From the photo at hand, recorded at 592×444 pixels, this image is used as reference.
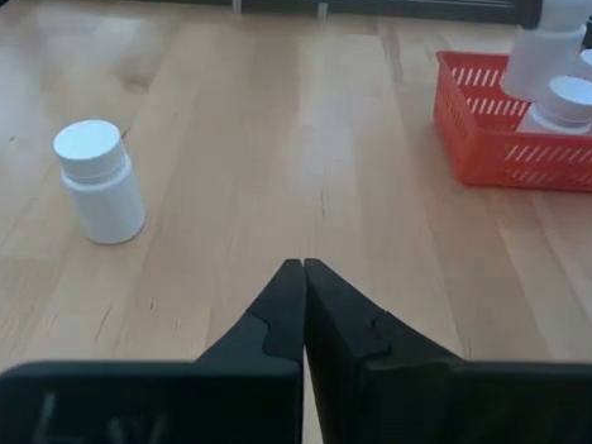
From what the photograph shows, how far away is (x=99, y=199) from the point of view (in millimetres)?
229

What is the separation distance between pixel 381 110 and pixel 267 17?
0.230m

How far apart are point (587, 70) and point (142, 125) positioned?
343mm

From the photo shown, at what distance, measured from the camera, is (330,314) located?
0.076 m

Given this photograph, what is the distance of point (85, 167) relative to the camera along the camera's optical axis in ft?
0.702

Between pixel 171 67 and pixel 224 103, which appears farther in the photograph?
pixel 171 67

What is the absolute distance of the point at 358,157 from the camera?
1.120ft

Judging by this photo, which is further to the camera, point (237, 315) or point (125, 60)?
point (125, 60)

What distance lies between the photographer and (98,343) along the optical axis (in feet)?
0.701

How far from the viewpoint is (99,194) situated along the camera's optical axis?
0.226 metres

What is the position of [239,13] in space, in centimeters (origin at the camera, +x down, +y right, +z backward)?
(-26.6, -7.2, -52.0)

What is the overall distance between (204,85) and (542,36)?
0.906 ft

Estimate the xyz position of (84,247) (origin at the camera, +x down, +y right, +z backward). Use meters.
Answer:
(0.016, -0.137, -0.255)

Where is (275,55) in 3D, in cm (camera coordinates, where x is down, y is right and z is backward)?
(-18.2, -2.4, -45.0)

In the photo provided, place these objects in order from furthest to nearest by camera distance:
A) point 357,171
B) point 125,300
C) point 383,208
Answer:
point 357,171
point 383,208
point 125,300

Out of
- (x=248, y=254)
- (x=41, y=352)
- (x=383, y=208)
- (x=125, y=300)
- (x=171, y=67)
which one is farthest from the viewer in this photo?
(x=171, y=67)

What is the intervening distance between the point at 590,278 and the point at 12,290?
0.358 meters

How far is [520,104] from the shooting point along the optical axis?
15.01 inches

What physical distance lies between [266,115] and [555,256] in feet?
0.807

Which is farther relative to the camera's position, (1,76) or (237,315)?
(1,76)

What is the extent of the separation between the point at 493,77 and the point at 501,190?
108 mm

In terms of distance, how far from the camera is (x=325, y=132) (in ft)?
1.184

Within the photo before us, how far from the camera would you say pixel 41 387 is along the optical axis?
0.110 ft
